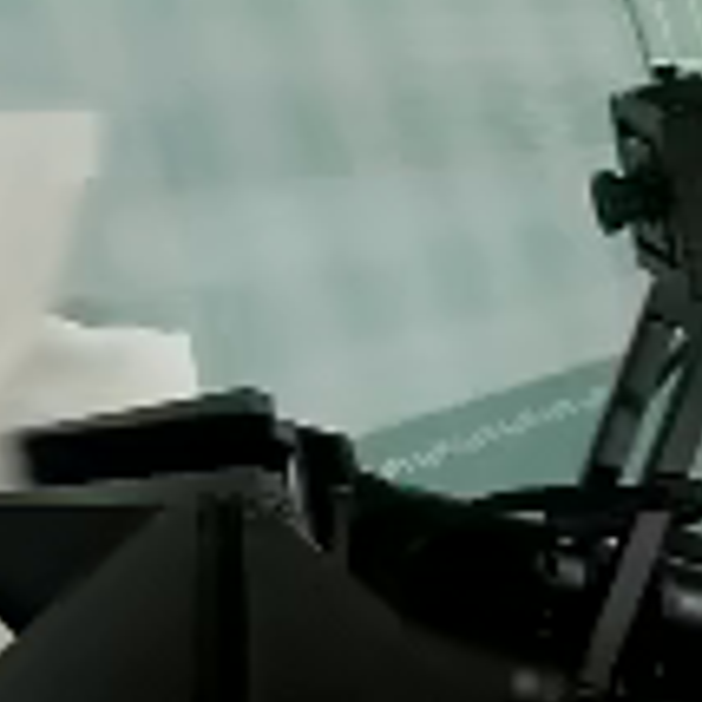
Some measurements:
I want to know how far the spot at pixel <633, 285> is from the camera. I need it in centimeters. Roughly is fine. Close to 86 cm.
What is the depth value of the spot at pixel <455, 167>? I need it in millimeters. Roughly 762 mm.
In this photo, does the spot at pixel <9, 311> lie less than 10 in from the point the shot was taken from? nope
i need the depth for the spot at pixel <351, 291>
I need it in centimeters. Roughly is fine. Roughly 69 cm from the viewpoint.
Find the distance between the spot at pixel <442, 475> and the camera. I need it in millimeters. I'd estimate 705 mm.
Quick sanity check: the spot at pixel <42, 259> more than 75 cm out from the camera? nope
